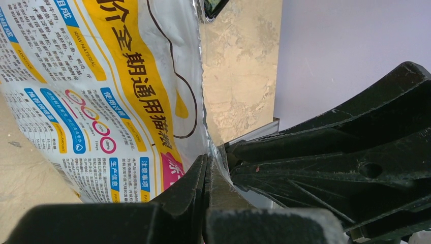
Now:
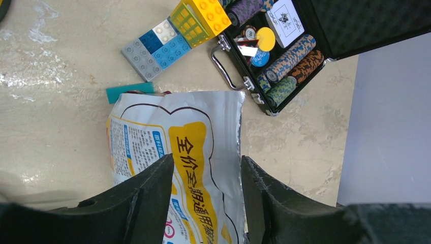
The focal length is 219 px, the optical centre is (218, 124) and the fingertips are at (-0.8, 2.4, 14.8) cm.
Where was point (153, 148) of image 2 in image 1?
[48, 1]
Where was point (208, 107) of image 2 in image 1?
out of view
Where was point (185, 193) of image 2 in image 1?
[117, 72]
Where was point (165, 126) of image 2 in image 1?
out of view
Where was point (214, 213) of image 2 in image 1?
[162, 88]
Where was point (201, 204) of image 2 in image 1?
[143, 78]
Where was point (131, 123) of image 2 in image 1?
out of view
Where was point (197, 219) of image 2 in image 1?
[142, 110]
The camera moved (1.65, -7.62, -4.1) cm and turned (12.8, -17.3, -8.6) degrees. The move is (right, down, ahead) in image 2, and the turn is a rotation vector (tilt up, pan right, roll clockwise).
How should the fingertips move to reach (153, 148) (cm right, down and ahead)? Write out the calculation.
In image 1: (48, 1)
Lens distortion: small
Without the rotation = (48, 1) rotated by (-12.8, 17.3, 8.6) degrees = (157, 57)
Disparity in y = 57 - 148 = -91 px
Pixels from centre = 57 - 124 = -67 px
Depth = (focal length * move down - pixels from centre * move ahead) / disparity = (219 * (-7.62) - (-67) * (-4.1)) / (-91) = (-1668.78 - 274.7) / (-91) = -1943.48 / (-91) = 21.4 cm
Right of the camera = (x - centre x) * depth / focal length = (153 - 218) * 21.4 / 219 = -6.4 cm
Down from the camera = (y - centre y) * depth / focal length = (148 - 124) * 21.4 / 219 = 2.3 cm
From the fingertips = (right, down, depth) - fingertips = (-6.4, 2.3, 21.4) - (-0.8, 2.4, 14.8) = (-5.6, -0.1, 6.6) cm
Would closing now pinch that exact spot? no
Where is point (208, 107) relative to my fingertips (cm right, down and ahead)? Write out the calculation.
In image 1: out of view, so can't triangulate
Depth by eye ≈ 16.7 cm
Right of the camera = (x - centre x) * depth / focal length = (208 - 218) * 16.7 / 219 = -0.8 cm
Down from the camera = (y - centre y) * depth / focal length = (107 - 124) * 16.7 / 219 = -1.3 cm
From the fingertips = (right, down, depth) - fingertips = (-0.8, -1.3, 16.7) - (-0.8, 2.4, 14.8) = (0.0, -3.7, 1.9) cm
Would closing now pinch that exact spot? no
